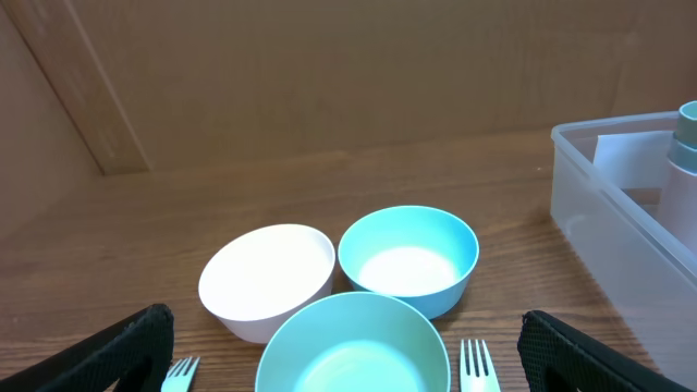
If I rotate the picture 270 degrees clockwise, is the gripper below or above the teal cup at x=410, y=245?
Below
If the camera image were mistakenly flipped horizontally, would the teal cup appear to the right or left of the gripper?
Left
